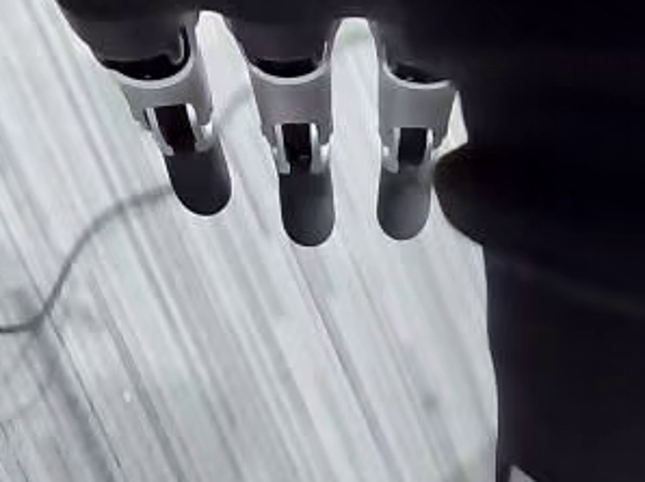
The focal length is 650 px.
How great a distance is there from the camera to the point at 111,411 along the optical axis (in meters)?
0.69

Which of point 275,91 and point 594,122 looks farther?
point 275,91

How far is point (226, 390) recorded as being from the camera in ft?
2.52

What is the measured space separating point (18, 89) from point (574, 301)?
0.75 m

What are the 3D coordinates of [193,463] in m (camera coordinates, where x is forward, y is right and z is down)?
(0.723, -0.138, 0.244)

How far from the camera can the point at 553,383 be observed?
0.202 feet

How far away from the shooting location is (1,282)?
66.9 centimetres

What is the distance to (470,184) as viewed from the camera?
0.06 meters

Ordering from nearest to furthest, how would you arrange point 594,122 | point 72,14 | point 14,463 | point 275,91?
point 594,122, point 72,14, point 275,91, point 14,463

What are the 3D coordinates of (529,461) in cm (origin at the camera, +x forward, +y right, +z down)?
(6.6, 2.2, 2.4)

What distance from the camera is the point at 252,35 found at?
13.3 cm

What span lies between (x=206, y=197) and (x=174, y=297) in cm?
58.3

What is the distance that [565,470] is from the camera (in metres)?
0.06

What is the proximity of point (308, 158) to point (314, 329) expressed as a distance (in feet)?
2.27

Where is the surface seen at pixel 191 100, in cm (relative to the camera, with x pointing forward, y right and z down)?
(15.5, -2.7, -3.0)

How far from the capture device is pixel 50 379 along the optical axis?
669mm

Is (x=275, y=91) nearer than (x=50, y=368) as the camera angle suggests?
Yes

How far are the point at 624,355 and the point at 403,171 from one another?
0.12 m

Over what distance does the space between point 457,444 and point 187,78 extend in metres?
0.91

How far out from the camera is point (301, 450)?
80.3cm

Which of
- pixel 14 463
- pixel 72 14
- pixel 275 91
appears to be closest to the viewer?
pixel 72 14
